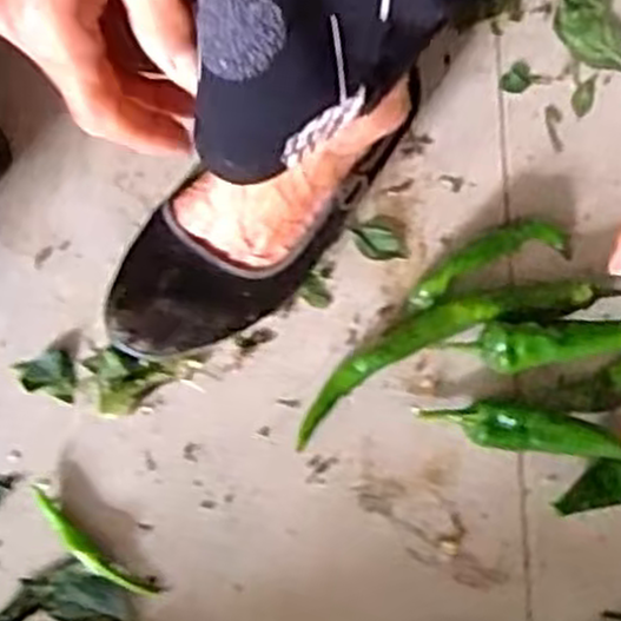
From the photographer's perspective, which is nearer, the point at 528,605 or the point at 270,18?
the point at 270,18

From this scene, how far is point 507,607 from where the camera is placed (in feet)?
1.703

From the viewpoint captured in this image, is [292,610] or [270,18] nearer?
[270,18]

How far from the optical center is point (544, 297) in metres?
0.550

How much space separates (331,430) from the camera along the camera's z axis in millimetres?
534

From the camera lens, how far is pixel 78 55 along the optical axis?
11.91 inches

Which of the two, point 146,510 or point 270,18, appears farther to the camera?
point 146,510

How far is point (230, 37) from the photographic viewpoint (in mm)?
242

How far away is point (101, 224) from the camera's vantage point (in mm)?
545

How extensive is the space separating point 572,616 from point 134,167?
36.3 centimetres

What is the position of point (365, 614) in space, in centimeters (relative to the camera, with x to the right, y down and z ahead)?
(3.0, 16.8, 51.1)

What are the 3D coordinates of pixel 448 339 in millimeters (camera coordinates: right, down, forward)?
(79, 17, 539)

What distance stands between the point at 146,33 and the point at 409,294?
27.6 centimetres

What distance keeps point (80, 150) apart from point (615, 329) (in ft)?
1.083

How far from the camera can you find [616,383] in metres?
0.548

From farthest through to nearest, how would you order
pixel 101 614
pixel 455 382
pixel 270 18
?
pixel 455 382, pixel 101 614, pixel 270 18

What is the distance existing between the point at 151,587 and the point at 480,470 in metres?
0.197

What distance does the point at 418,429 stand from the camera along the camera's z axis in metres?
0.538

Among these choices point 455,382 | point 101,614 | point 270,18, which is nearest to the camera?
point 270,18

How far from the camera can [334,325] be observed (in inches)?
21.57

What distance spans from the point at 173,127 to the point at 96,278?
0.207 metres

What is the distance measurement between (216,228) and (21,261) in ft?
0.412

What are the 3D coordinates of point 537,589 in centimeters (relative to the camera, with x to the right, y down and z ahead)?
(12.6, 15.6, 52.5)
